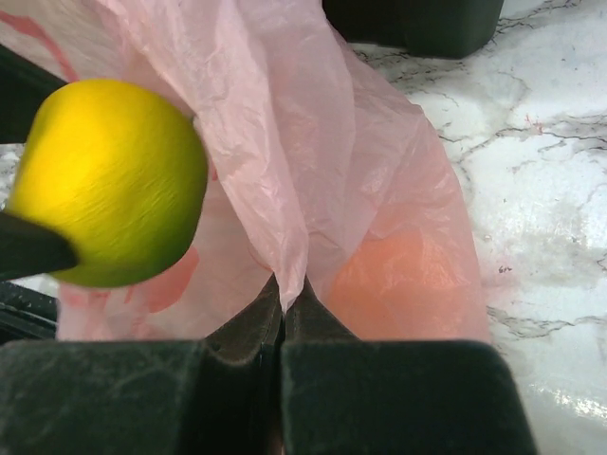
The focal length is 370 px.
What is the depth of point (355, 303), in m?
0.248
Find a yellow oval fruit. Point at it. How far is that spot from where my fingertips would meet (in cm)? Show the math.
Where the fingertips would meet: pixel (290, 278), depth ~ 14.9 cm
Yellow oval fruit: pixel (112, 170), depth ~ 10.7 cm
Forward = object depth - fingertip depth = 10.7 - 14.9 = -4.2 cm
Right of the fingertips ~ -5.0 cm
Down from the fingertips ~ -3.7 cm
Straight-line distance = sqrt(forward**2 + right**2 + down**2) = sqrt((-4.2)**2 + (-5.0)**2 + (-3.7)**2) = 7.5 cm
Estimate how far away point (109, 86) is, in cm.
11.5
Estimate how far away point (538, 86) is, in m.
0.240
